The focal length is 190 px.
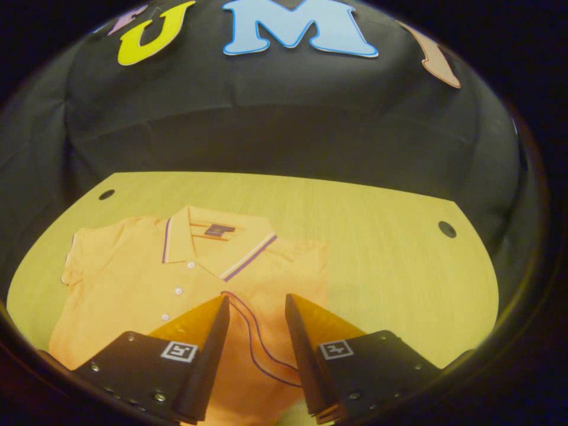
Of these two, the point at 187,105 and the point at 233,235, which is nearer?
the point at 233,235

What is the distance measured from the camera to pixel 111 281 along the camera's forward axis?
0.516ft

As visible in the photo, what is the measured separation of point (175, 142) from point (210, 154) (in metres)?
0.111

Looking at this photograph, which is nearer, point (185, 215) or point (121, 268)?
point (121, 268)

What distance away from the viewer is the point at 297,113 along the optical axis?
0.342 m

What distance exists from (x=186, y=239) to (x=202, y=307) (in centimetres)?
14.5

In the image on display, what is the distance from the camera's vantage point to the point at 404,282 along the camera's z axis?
0.203 metres

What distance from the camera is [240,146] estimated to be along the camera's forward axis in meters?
0.399

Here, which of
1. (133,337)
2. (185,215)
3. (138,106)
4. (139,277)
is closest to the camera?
(133,337)

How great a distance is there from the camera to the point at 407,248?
25.5 centimetres

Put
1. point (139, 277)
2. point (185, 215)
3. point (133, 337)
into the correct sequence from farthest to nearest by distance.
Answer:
point (185, 215) > point (139, 277) > point (133, 337)

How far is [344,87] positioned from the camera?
29.2 cm

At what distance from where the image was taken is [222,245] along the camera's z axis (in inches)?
9.06

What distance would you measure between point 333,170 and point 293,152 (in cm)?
10.1

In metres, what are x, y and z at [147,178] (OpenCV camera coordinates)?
(-0.354, -0.106, 0.393)

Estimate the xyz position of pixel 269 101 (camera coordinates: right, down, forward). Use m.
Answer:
(-0.020, -0.265, 0.331)

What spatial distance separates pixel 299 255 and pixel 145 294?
0.652 ft

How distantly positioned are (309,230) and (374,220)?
4.91 inches

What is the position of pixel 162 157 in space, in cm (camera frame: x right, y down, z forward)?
(-33.2, -18.3, 42.6)

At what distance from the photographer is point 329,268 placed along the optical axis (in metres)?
0.225

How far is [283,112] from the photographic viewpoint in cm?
34.4

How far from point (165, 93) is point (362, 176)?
1.774ft

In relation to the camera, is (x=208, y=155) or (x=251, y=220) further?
(x=208, y=155)
